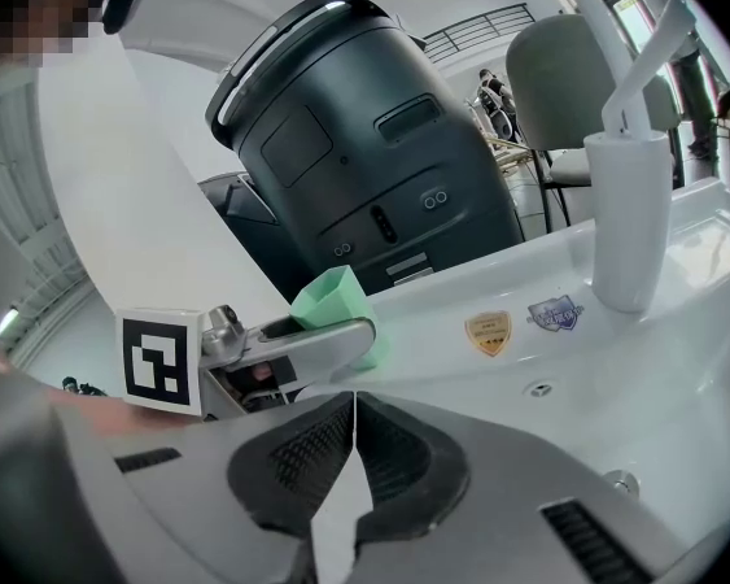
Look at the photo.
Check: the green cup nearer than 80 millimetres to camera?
No
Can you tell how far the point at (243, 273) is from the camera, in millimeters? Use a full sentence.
The distance from the camera to the point at (243, 273) is 316 millimetres.
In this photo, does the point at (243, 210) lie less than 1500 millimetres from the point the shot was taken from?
Yes
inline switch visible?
No
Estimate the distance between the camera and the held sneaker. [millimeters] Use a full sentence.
I can't tell, because I don't see any held sneaker.
